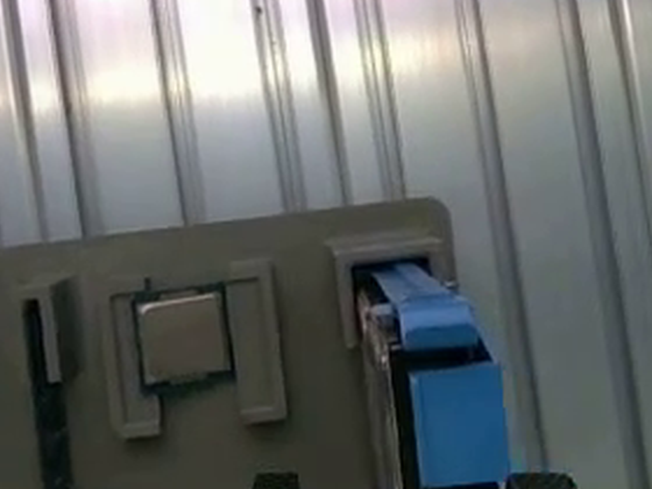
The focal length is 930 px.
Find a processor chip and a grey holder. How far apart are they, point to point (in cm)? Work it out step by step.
Processor chip: at (173, 338), depth ≈ 34.5 cm
Grey holder: at (3, 473), depth ≈ 35.1 cm
Gap in the image plane ≈ 8.5 cm
Depth gap = 35.1 - 34.5 = 0.6 cm
Distance = √(gap in the image plane² + depth gap²) = √(8.5² + 0.6²) = 8.5 cm
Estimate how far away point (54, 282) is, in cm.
33.9
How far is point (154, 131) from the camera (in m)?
0.37
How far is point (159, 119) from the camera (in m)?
0.37
